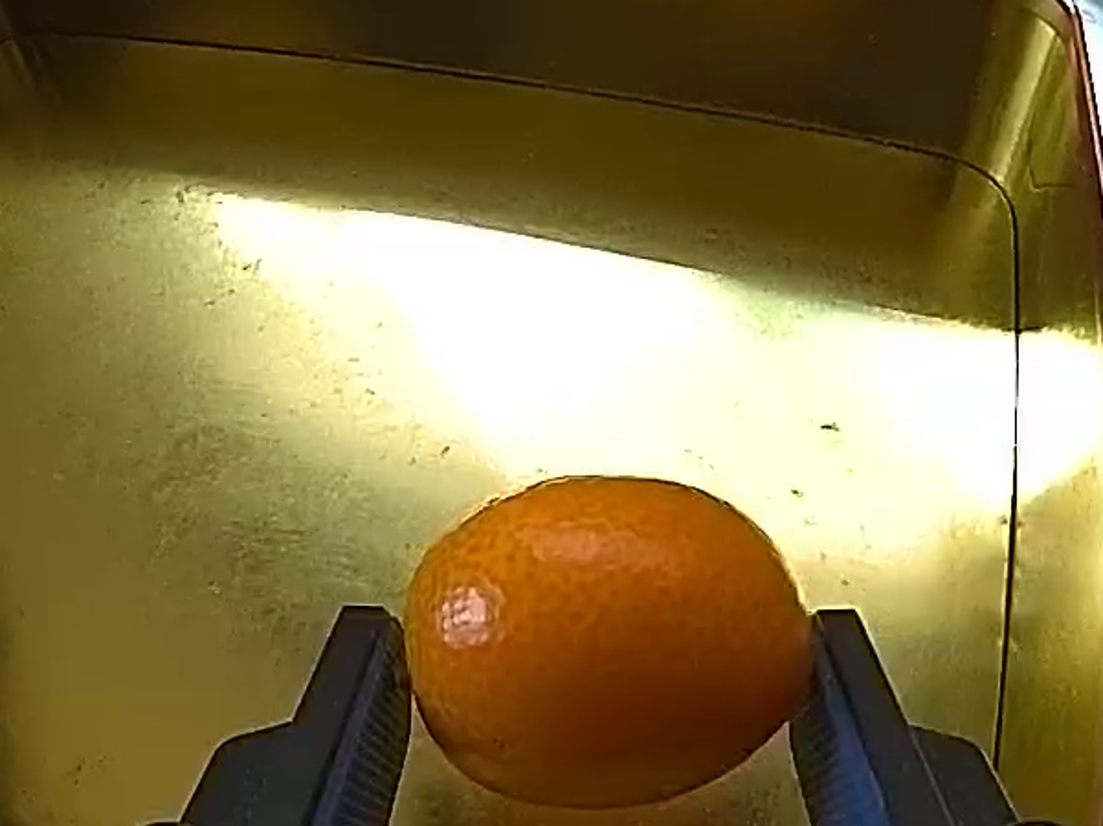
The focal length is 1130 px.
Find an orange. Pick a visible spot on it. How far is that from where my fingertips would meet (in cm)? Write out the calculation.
Where the fingertips would meet: at (608, 659), depth ≈ 12.9 cm
Orange: at (608, 641), depth ≈ 9.8 cm
Ahead = object depth - fingertip depth = 9.8 - 12.9 = -3.1 cm
Right of the fingertips ≈ 0.0 cm
Down from the fingertips ≈ -1.1 cm
Total distance = sqrt(ahead^2 + right^2 + down^2) = sqrt((-3.1)^2 + 0.0^2 + (-1.1)^2) = 3.3 cm
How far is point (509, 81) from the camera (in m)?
0.222
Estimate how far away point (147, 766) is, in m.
0.144
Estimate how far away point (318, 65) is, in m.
0.227
